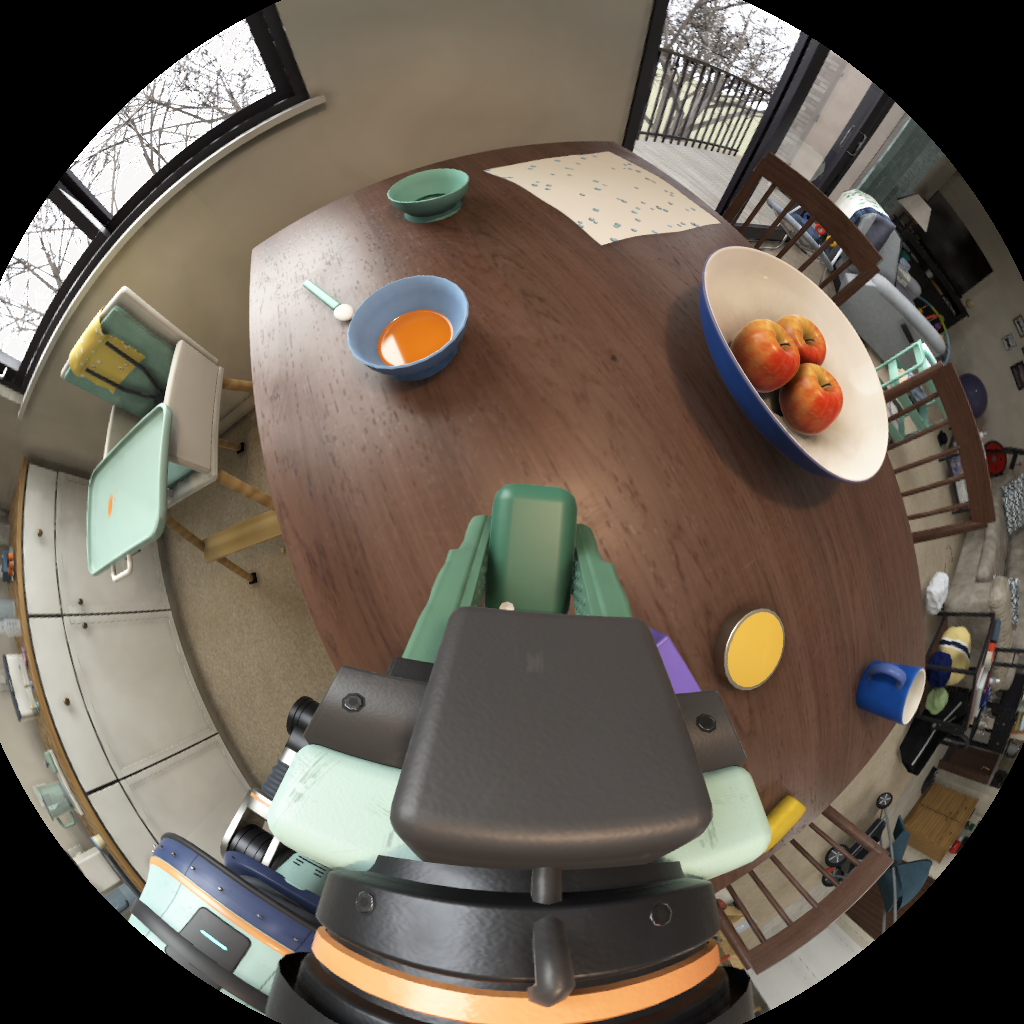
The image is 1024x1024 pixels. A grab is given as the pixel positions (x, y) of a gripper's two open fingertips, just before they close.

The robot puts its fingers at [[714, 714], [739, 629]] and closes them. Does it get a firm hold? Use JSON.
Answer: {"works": false, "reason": "finger_hits_object"}

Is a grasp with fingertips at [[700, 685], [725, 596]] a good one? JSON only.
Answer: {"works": false, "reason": "slips"}

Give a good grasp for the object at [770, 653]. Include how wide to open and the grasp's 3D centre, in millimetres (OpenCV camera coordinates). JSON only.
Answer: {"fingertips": [[730, 688], [749, 602]], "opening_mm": 90, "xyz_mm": [227, 133, 263]}

